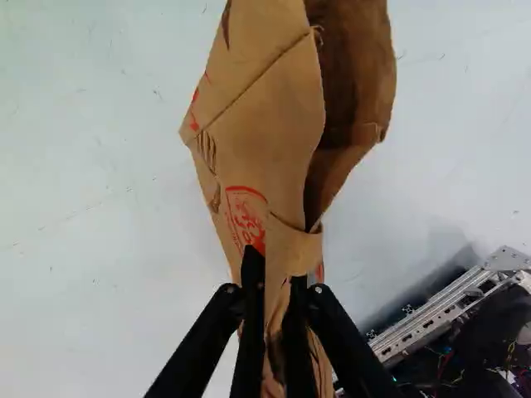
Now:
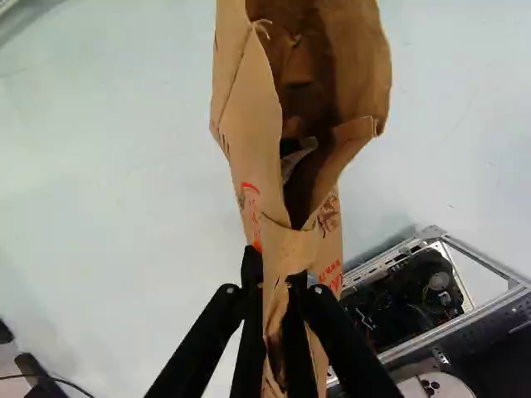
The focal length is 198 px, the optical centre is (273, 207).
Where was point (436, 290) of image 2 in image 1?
[524, 344]
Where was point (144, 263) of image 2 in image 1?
[104, 345]
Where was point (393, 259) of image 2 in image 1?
[457, 305]
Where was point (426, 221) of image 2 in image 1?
[486, 238]
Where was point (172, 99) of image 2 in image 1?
[93, 113]
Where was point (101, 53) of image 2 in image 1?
out of view
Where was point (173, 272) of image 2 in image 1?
[145, 352]
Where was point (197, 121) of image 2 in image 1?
[136, 141]
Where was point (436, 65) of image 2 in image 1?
[483, 16]
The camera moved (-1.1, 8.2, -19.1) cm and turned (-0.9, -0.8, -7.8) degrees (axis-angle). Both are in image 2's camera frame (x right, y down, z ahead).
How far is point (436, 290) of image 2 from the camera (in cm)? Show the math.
Same point in image 1: (524, 344)
Lens distortion: too large to triangulate
Depth ≈ 51.1 cm
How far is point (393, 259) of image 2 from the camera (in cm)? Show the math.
Same point in image 1: (457, 305)
Lens distortion: too large to triangulate
Depth ≈ 56.6 cm
